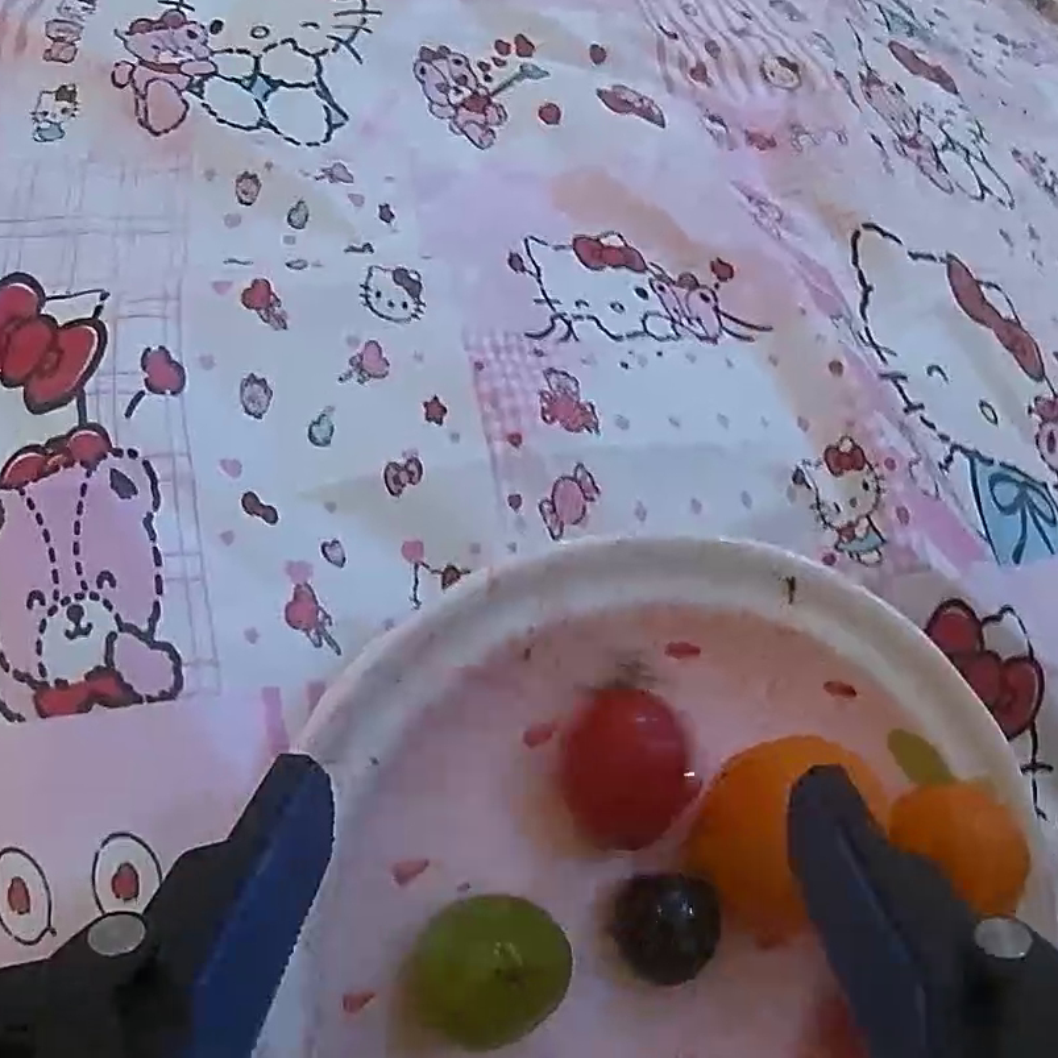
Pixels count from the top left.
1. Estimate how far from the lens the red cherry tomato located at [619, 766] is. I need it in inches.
6 in.
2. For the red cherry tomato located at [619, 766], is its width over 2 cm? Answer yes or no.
Yes.
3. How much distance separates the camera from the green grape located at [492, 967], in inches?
5 in.
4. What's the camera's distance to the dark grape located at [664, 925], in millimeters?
158 mm.
